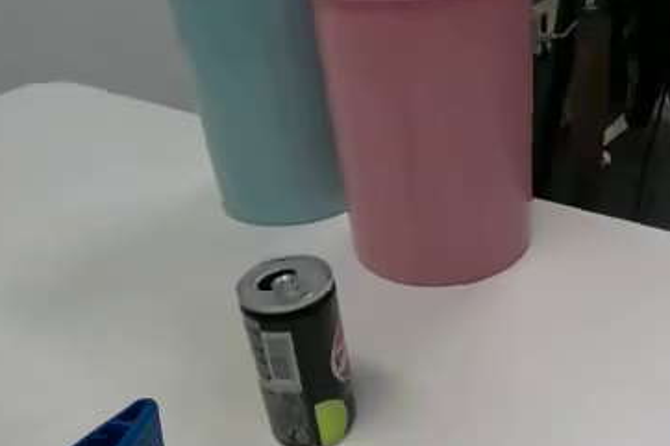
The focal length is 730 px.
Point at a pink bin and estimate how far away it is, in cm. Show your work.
Location: (432, 113)
Endpoints: (332, 116), (532, 116)
Size in pixels = 532 − 332 = 200 px
Physical size ≈ 14.5 cm
Depth = focal length × physical size ÷ size in pixels = 730 × 14.5 ÷ 200 = 52.9 cm
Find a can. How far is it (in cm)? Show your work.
Location: (297, 354)
Endpoints: (254, 363), (344, 345)
Size in pixels = √((344 − 254)² + (363 − 345)²) = 92 px
Physical size ≈ 5.0 cm
Depth = focal length × physical size ÷ size in pixels = 730 × 5.0 ÷ 92 = 39.7 cm
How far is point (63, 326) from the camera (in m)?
0.547
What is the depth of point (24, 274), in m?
0.616
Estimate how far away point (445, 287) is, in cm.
55.3
